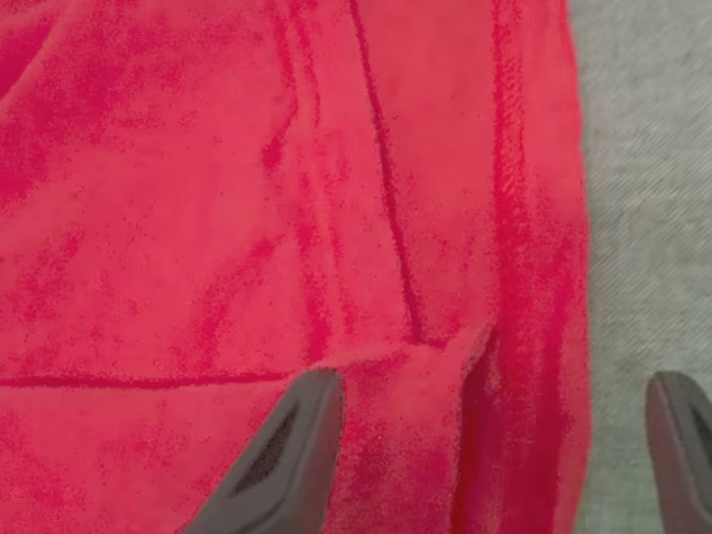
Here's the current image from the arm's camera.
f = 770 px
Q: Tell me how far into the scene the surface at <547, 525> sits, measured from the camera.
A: 11.6 centimeters
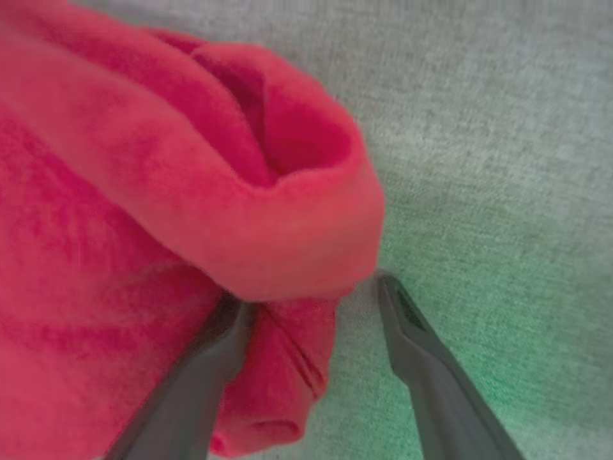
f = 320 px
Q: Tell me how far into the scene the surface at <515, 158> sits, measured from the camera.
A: 7.7 centimeters
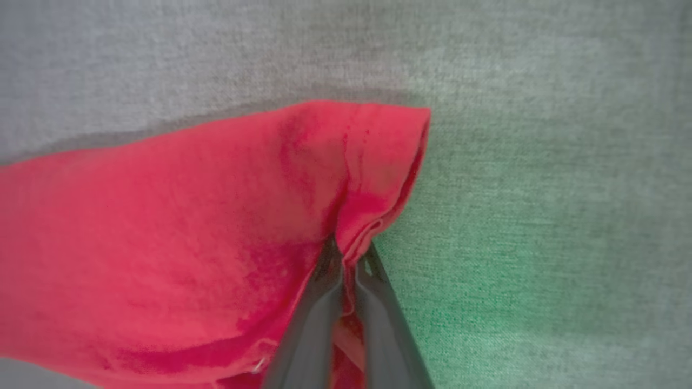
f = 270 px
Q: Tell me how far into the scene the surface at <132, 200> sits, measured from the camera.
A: 9.1 centimeters
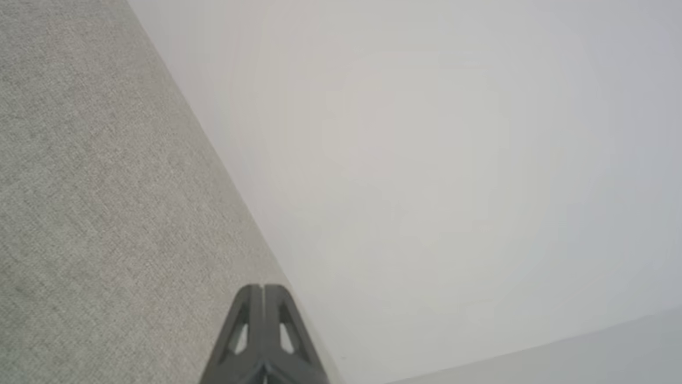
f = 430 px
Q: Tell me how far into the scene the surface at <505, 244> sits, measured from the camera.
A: 67.6 centimeters
